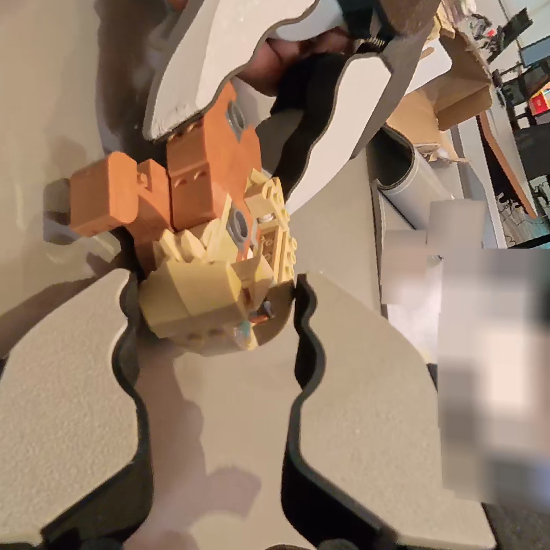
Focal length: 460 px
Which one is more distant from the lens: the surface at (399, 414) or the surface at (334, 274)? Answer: The surface at (334, 274)
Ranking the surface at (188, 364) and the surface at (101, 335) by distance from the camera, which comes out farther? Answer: The surface at (188, 364)
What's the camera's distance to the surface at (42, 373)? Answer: 0.082 meters
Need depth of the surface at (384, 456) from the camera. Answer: 0.074 meters
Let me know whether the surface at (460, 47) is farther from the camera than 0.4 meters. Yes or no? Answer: Yes
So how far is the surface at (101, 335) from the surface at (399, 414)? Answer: 0.062 meters
